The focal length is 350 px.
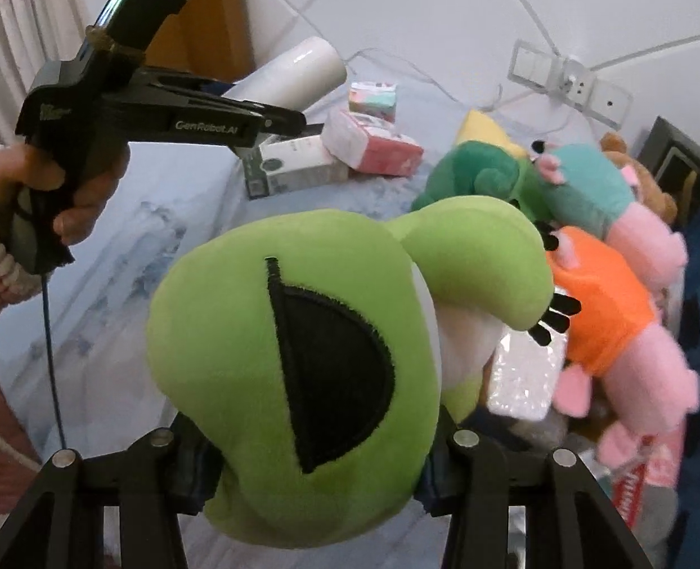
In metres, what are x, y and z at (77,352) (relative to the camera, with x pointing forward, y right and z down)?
(0.314, -0.323, 0.086)

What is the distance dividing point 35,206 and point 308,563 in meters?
0.331

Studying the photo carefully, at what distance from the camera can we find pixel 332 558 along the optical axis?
21.9 cm

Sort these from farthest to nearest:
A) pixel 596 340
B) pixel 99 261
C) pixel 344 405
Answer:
pixel 99 261
pixel 596 340
pixel 344 405

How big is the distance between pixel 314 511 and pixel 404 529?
8.65 inches

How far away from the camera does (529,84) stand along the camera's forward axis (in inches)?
21.91

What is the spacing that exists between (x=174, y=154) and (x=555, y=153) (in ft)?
1.837

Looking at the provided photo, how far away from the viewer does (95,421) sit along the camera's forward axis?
27.2cm

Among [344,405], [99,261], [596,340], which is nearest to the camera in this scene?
[344,405]

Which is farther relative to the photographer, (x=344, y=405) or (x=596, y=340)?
(x=596, y=340)

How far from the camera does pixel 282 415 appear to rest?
0.073 metres

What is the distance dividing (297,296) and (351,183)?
1.316 feet

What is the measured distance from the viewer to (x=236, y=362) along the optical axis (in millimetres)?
71

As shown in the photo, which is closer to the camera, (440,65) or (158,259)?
(158,259)

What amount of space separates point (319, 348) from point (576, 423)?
0.810 ft

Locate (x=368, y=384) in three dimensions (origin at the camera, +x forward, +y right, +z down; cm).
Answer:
(7.6, 0.4, 2.3)

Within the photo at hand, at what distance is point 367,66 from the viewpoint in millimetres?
585

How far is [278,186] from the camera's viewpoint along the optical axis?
425mm

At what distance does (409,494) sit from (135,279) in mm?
415

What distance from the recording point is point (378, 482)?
3.08 inches

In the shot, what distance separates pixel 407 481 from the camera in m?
0.080

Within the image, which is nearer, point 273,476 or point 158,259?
point 273,476

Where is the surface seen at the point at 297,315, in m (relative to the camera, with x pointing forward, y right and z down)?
(0.073, -0.011, 0.007)
